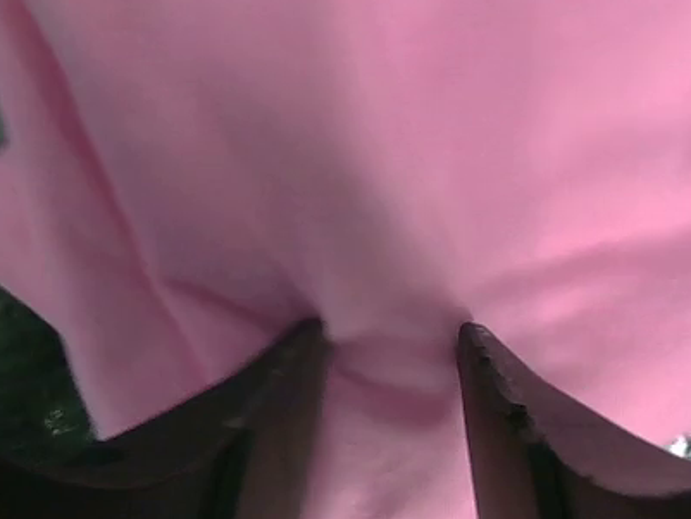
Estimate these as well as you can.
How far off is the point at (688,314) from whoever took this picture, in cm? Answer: 16.6
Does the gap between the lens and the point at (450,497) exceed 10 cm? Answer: Yep
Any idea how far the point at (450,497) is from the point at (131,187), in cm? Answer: 10.4
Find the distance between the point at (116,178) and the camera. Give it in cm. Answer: 12.6
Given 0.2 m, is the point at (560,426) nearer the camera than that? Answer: Yep
